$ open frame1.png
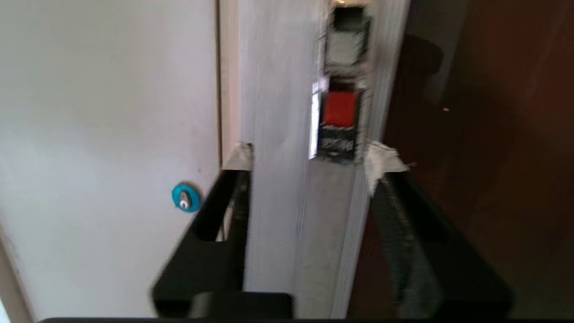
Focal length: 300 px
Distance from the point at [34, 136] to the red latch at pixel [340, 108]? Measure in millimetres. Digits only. 548
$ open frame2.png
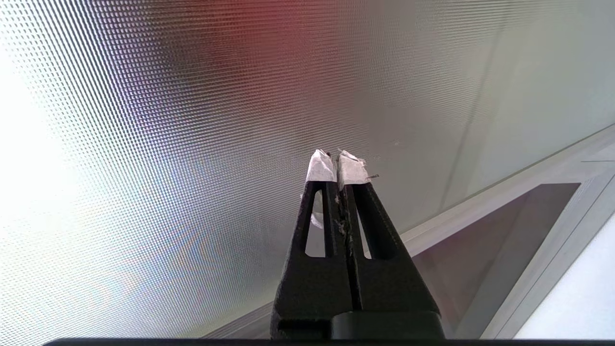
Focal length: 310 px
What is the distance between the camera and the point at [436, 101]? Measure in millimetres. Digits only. 330
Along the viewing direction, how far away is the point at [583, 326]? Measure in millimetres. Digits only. 490
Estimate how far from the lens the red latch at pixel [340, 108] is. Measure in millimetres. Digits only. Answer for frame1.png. 140
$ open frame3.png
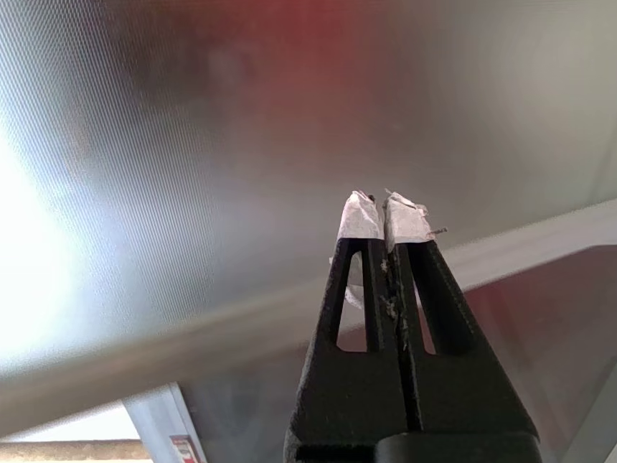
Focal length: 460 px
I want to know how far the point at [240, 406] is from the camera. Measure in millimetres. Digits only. 525
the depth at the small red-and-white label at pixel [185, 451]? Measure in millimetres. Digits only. 583
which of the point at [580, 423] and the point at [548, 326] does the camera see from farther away point at [580, 423]
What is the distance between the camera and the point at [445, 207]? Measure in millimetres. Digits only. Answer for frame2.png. 420
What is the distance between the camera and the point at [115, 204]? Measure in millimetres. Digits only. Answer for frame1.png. 485
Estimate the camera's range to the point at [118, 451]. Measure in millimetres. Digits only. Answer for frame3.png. 979
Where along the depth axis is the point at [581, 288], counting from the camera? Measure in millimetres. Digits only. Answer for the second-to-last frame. 485
